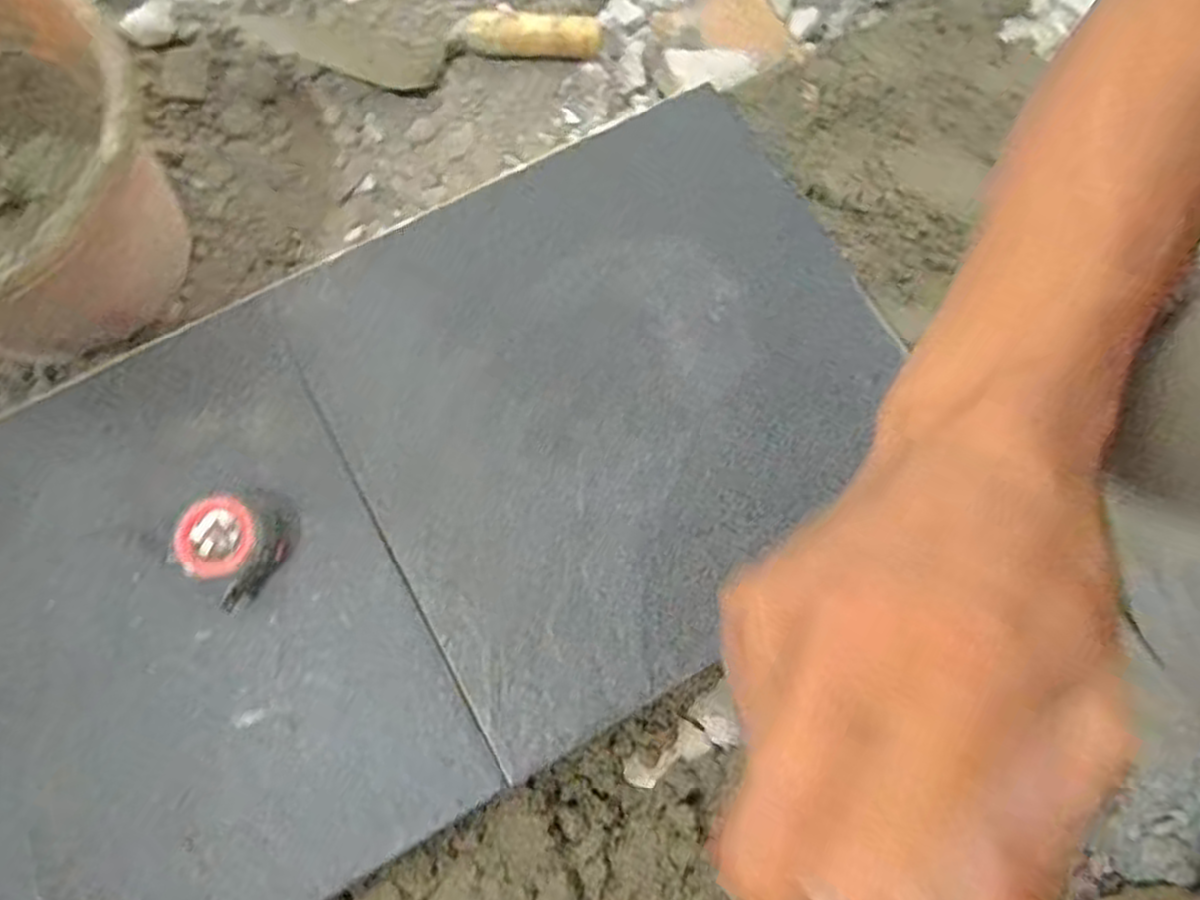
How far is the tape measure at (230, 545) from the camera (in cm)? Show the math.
Edge pixels: (265, 499), (189, 578)
Actual size ≈ 7.2 cm
Apparent size = sqrt((265 - 189)^2 + (578 - 499)^2) = 110 px
Focal length ≈ 780 px
Depth = focal length * actual size / apparent size = 780 * 7.2 / 110 = 51.1 cm
